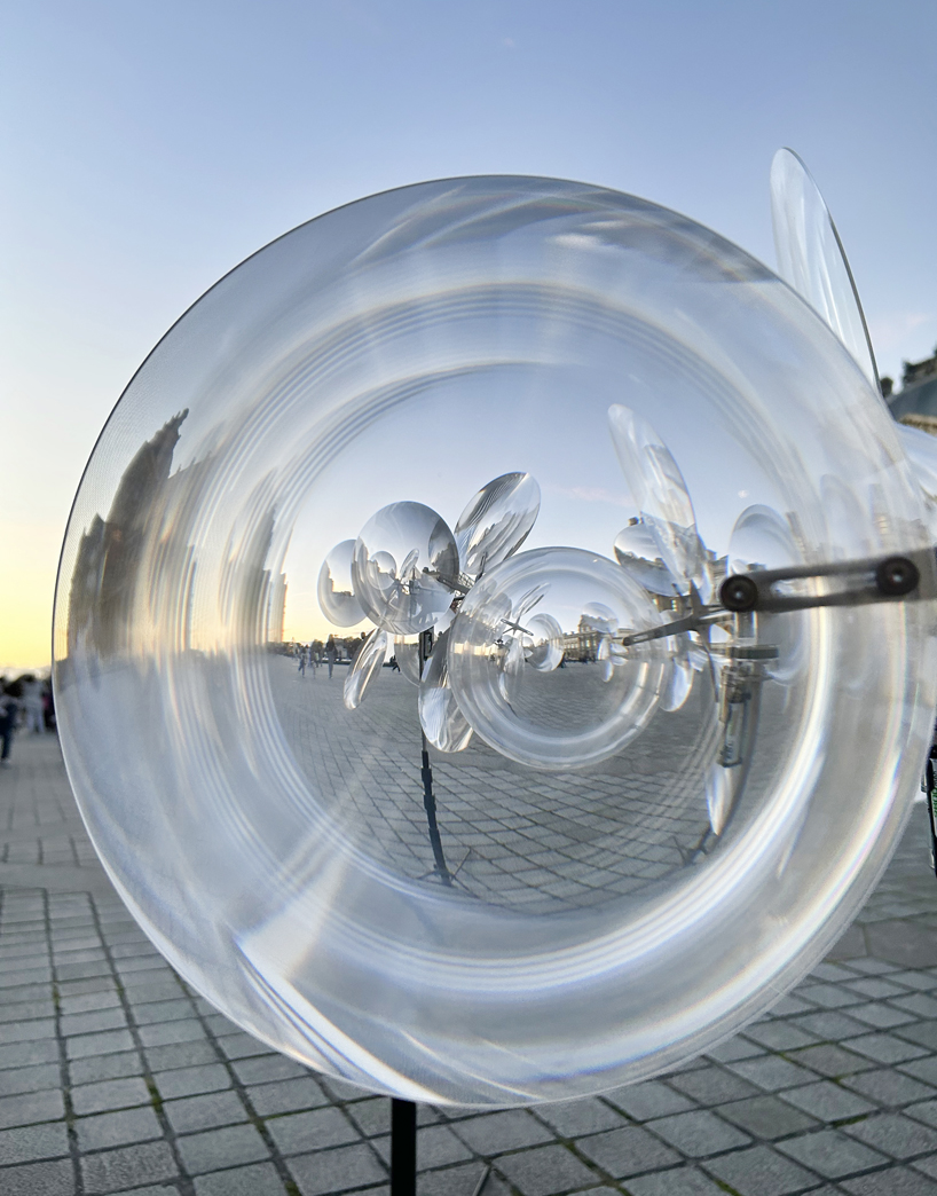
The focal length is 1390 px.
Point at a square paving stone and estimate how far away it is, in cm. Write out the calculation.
Pixel: (832, 1153)
Opposite edges: (778, 1145), (886, 1162)
Span in the image = sqrt((886 - 778)^2 + (1162 - 1145)^2) = 109 px
Real span ≈ 14.0 cm
Distance = focal length * real span / span in the image = 1390 * 14.0 / 109 = 178.5 cm
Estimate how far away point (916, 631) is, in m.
0.896
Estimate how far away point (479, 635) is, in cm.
103.9
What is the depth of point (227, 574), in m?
0.971
